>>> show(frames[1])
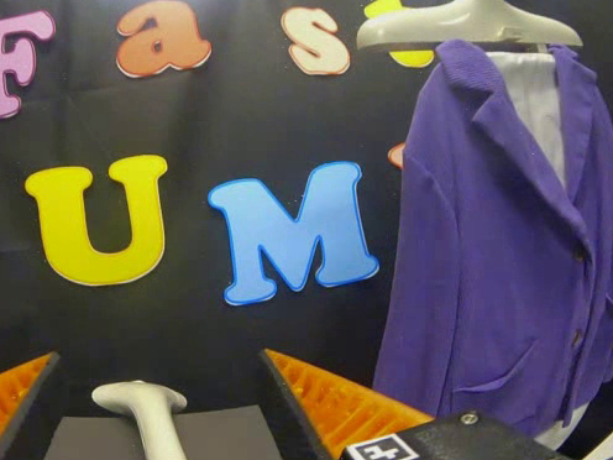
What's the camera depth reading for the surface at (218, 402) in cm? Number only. 88
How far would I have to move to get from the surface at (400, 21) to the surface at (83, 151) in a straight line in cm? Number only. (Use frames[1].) 73
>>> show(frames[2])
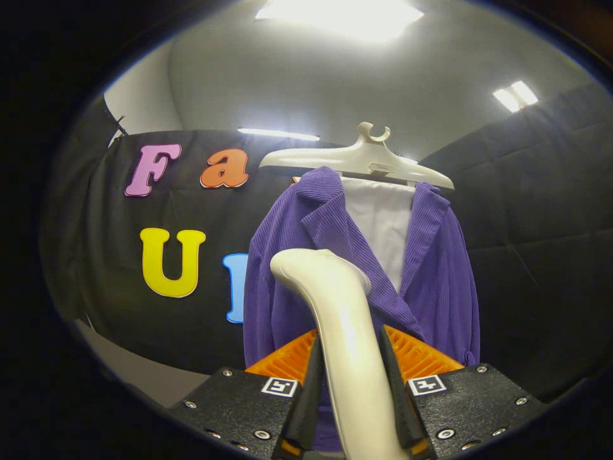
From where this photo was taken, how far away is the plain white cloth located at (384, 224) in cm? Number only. 30
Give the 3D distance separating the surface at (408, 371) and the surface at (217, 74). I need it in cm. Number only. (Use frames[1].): 85
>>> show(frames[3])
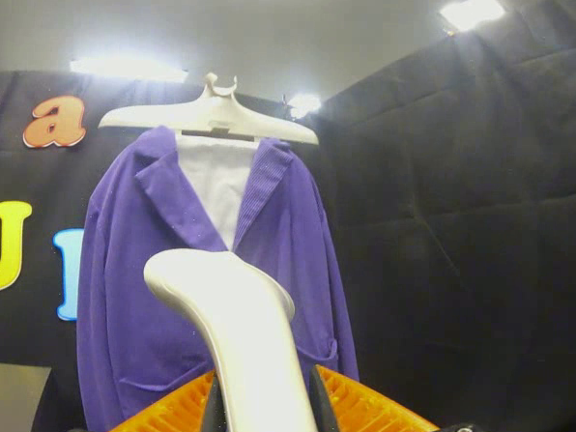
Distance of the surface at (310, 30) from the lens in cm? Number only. 221
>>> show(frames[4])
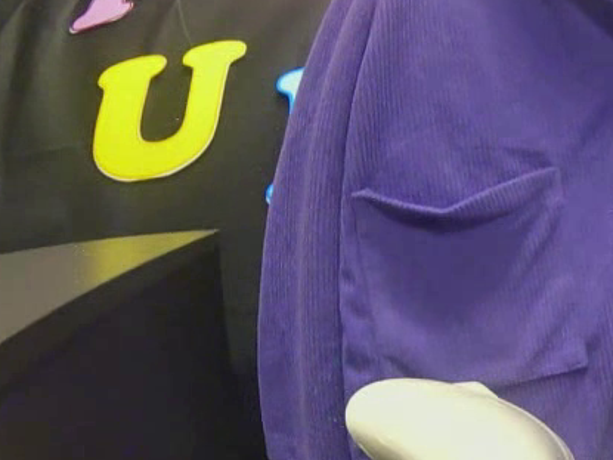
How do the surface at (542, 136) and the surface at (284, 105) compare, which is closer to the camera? surface at (542, 136)
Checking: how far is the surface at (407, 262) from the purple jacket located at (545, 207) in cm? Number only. 9
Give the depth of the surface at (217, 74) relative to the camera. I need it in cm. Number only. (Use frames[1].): 91
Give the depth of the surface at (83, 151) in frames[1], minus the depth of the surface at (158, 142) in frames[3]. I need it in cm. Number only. 37
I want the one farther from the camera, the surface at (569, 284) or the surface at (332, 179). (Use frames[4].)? surface at (332, 179)
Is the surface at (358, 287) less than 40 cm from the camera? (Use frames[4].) Yes
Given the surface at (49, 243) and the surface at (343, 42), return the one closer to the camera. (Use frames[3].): surface at (49, 243)
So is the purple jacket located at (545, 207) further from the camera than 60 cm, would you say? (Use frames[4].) No
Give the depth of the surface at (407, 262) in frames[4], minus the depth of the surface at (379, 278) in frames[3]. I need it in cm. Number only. -61
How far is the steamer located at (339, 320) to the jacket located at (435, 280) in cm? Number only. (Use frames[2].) 23
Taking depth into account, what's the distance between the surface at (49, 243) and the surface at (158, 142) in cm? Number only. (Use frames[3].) 68
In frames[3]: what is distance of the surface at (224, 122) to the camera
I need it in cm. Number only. 52
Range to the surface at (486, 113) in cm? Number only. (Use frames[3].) 65
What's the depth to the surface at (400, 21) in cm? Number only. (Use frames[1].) 41
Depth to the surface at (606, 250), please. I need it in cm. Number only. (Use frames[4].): 26
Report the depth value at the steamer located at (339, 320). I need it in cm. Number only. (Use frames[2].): 11
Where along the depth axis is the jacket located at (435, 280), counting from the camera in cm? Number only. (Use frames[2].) 26
